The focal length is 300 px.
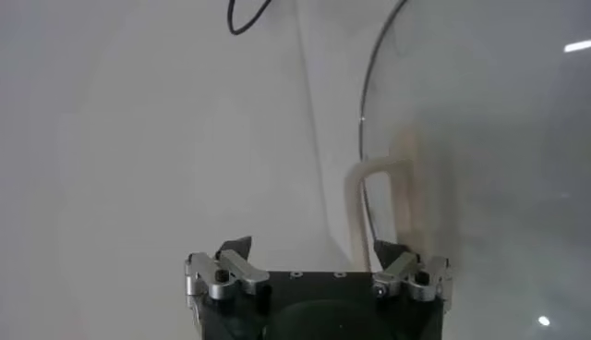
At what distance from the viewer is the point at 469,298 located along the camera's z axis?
9.59 inches

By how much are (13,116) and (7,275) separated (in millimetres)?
257

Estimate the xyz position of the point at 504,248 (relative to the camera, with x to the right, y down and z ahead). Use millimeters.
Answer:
(134, 50, 194)

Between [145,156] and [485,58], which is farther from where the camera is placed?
[145,156]

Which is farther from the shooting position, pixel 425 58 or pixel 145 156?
pixel 145 156

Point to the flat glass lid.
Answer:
[481, 139]

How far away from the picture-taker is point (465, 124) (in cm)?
20.1

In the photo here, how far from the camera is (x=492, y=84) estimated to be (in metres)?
0.17

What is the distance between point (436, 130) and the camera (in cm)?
23.3

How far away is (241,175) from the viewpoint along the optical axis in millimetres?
535

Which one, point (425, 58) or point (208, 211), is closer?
point (425, 58)

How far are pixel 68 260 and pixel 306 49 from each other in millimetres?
534

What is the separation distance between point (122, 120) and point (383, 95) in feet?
1.34

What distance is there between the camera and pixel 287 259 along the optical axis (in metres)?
0.57

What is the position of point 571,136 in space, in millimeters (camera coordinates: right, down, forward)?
(127, -16, 139)

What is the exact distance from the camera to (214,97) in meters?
0.51

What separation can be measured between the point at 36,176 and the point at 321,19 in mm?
500

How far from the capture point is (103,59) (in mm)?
466
